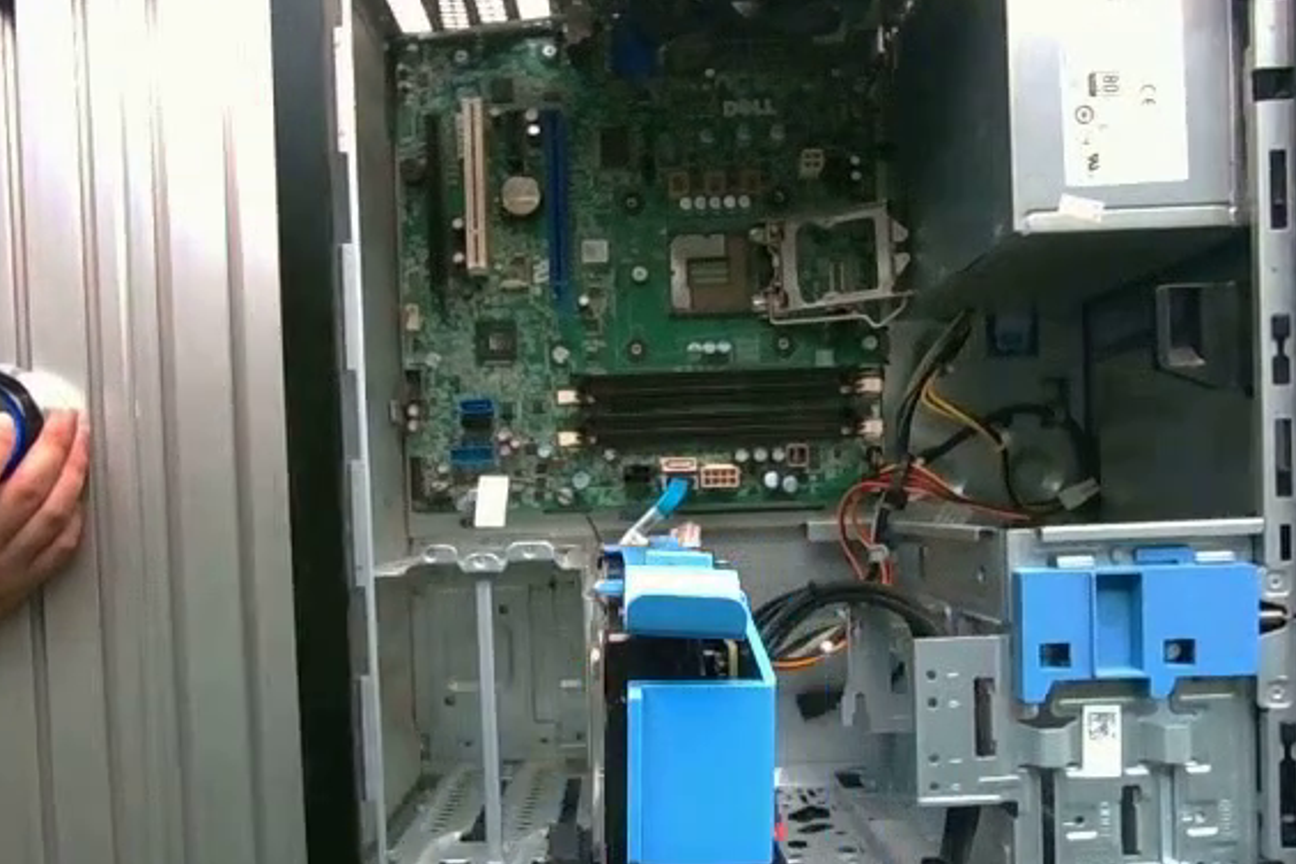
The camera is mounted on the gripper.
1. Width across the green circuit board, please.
24.2 centimeters
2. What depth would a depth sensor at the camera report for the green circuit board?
45.9 centimeters
